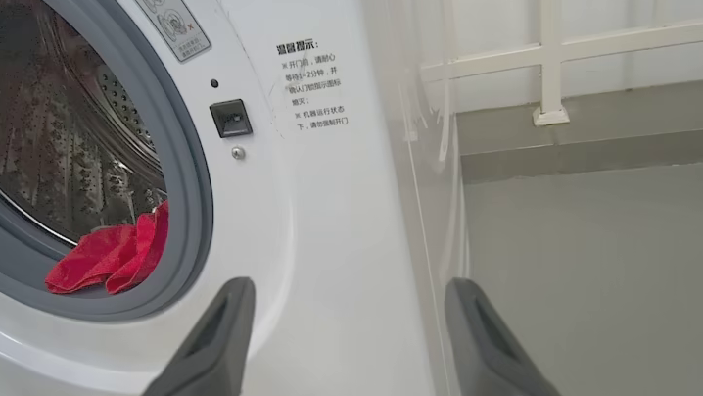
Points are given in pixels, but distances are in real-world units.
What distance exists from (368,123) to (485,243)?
0.658 metres

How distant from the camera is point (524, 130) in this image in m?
1.002

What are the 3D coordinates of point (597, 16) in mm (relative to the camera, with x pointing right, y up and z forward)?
(467, 345, 928)

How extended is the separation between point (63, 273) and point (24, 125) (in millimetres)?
271

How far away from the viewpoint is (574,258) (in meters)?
0.774

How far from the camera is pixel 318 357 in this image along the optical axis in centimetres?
35.3

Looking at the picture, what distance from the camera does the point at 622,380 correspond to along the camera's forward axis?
0.573 m

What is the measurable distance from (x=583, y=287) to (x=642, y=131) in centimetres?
38.3

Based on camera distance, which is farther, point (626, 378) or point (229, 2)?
point (626, 378)

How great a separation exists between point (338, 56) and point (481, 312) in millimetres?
175

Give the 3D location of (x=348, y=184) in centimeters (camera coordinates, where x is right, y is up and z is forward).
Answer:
(-0.2, 0.7, 27.1)

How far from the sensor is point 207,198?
32.5 cm

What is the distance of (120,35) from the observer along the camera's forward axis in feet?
0.891

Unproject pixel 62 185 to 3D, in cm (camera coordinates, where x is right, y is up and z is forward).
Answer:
(-37.9, 1.6, 61.1)

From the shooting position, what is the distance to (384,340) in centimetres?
32.8

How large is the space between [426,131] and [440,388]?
0.191m

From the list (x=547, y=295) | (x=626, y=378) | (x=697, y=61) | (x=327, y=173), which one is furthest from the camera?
(x=697, y=61)

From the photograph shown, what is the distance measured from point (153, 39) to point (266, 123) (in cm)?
8.0

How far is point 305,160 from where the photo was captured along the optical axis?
10.57 inches

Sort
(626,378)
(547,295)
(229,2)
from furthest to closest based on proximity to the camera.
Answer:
(547,295)
(626,378)
(229,2)

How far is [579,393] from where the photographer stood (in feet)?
1.873

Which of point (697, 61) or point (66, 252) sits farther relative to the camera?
point (697, 61)

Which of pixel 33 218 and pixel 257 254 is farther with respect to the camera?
pixel 33 218
